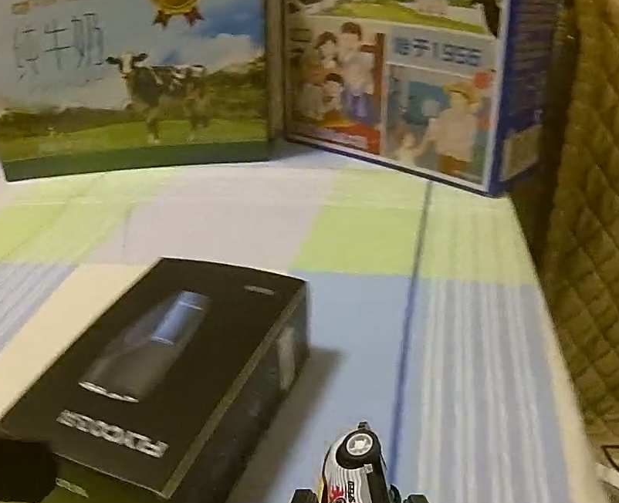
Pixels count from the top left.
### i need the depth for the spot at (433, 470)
0.214 m.

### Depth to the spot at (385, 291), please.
0.331 m.

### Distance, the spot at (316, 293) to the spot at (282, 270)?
0.033 m.

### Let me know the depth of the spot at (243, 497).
0.207 m.

